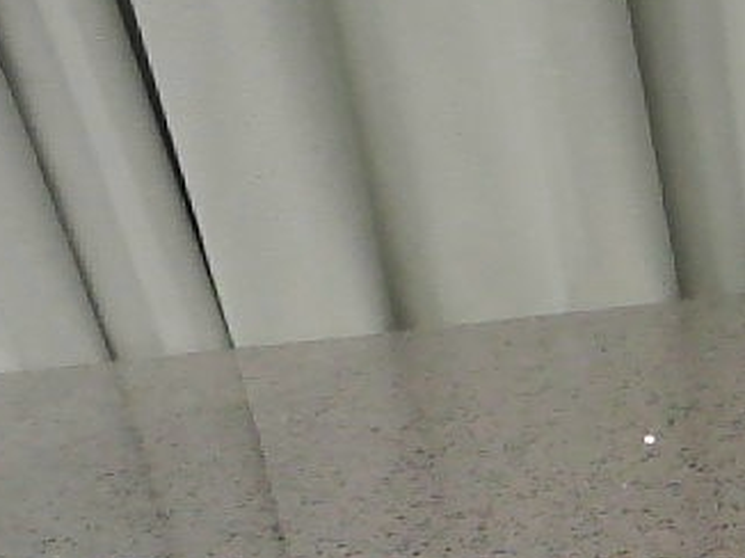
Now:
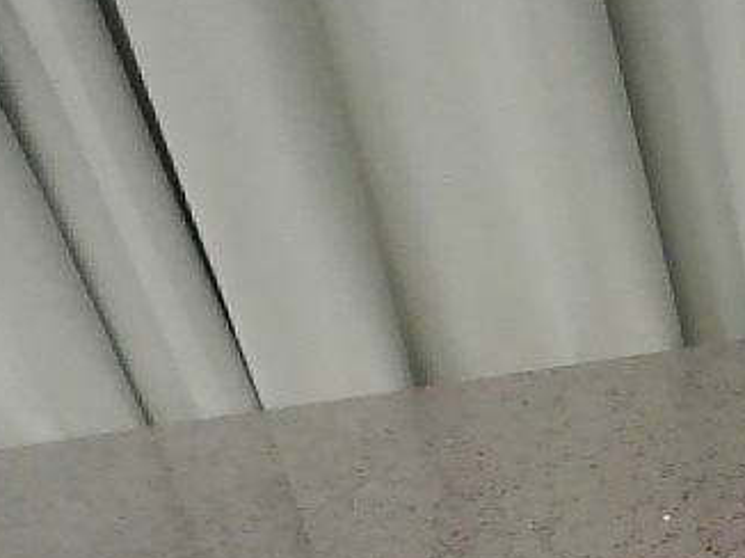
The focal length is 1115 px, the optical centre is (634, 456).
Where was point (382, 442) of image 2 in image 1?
[354, 376]
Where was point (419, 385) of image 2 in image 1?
[399, 328]
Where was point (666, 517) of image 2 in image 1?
[648, 439]
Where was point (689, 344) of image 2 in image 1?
[685, 296]
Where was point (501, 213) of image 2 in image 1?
[494, 150]
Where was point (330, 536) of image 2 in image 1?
[285, 453]
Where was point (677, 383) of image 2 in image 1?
[670, 329]
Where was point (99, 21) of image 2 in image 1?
out of view
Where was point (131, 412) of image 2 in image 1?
[95, 348]
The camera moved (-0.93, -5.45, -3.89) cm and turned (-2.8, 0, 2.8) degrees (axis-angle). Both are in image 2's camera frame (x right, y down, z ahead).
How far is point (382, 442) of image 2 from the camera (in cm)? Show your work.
In image 1: (354, 376)
Lens distortion: small
Without the rotation = (354, 376) rotated by (2.8, 0, -2.8) degrees = (348, 335)
Parallax in y = 335 - 442 = -107 px
Pixels from centre = 335 - 456 = -121 px
Depth = (focal length · move down - pixels from centre · move ahead) / parallax = (1115 · (-5.45) - (-121) · (-3.89)) / (-107) = (-6076.75 - 470.69) / (-107) = -6547.44 / (-107) = 61.2 cm
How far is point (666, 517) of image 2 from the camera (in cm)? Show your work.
In image 1: (648, 439)
Lens distortion: small
Without the rotation = (648, 439) rotated by (2.8, 0, -2.8) degrees = (646, 384)
Parallax in y = 384 - 517 = -133 px
Pixels from centre = 384 - 456 = -72 px
Depth = (focal length · move down - pixels from centre · move ahead) / parallax = (1115 · (-5.45) - (-72) · (-3.89)) / (-133) = (-6076.75 - 280.08) / (-133) = -6356.83 / (-133) = 47.8 cm
